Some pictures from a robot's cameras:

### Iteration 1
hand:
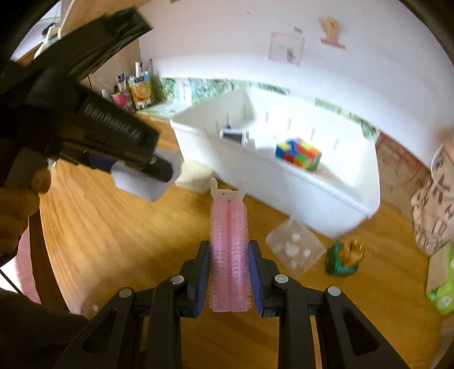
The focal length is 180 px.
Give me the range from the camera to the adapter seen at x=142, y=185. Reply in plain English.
Approximately 5.5 inches.

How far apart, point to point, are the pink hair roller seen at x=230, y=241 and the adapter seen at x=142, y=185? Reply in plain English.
Close to 3.6 inches.

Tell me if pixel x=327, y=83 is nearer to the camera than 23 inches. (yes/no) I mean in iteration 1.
Yes

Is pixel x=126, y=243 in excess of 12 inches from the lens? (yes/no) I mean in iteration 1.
No


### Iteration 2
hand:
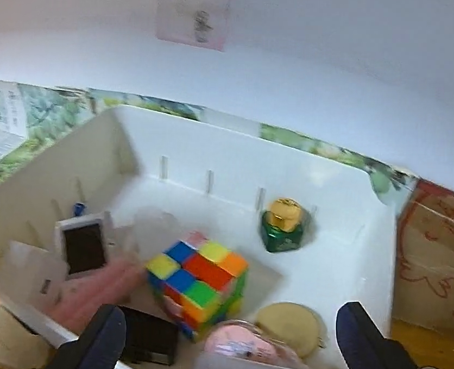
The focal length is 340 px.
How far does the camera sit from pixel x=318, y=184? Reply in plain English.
The camera is 12.6 inches from pixel x=318, y=184.

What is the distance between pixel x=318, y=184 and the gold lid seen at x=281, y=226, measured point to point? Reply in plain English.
Estimated: 2.2 inches.

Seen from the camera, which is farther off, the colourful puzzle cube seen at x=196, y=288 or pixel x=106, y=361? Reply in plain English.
The more distant is the colourful puzzle cube seen at x=196, y=288.

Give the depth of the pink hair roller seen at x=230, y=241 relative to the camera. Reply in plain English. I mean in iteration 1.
The camera is 4.4 inches from the pink hair roller seen at x=230, y=241.

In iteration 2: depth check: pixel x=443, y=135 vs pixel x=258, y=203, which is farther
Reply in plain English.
Pixel x=258, y=203 is further away.

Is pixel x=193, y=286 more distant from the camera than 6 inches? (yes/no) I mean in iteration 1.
No

